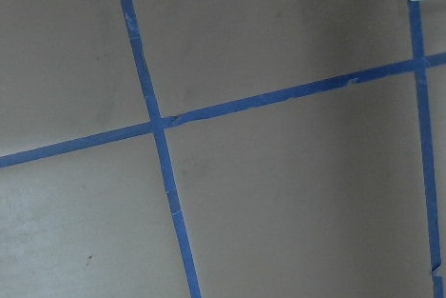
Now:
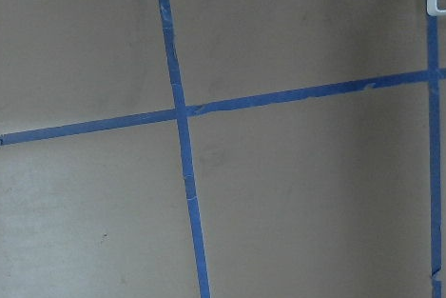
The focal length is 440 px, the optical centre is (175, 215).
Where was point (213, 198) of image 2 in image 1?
[198, 210]
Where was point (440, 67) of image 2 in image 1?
[426, 54]
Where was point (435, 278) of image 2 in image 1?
[435, 274]
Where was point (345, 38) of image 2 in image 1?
[323, 33]
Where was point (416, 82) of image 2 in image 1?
[402, 73]
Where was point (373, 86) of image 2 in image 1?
[356, 81]
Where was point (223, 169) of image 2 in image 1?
[206, 180]
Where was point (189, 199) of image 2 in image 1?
[174, 213]
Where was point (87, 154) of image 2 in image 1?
[63, 176]
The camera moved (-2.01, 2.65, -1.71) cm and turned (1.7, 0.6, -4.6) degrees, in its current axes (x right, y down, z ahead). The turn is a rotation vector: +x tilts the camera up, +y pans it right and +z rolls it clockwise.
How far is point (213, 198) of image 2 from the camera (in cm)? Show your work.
In image 1: (198, 210)
Lens distortion: small
Corrected for the turn = (198, 210) rotated by (-1.7, -0.6, 4.6) degrees = (193, 225)
Disparity in y = 225 - 198 = 27 px
Pixels from centre = 225 - 215 = 10 px
Depth = (focal length × move down - pixels from centre × move ahead) / disparity = (440 × 2.65 - 10 × (-1.71)) / 27 = (1166 - (-17.1)) / 27 = 1183.1 / 27 = 43.8 cm
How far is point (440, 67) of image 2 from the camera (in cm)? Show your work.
In image 1: (426, 54)
Lens distortion: small
Corrected for the turn = (426, 54) rotated by (-1.7, -0.6, 4.6) degrees = (429, 90)
Disparity in y = 90 - 67 = 23 px
Pixels from centre = 90 - 215 = -125 px
Depth = (focal length × move down - pixels from centre × move ahead) / disparity = (440 × 2.65 - (-125) × (-1.71)) / 23 = (1166 - 213.75) / 23 = 952.25 / 23 = 41.4 cm
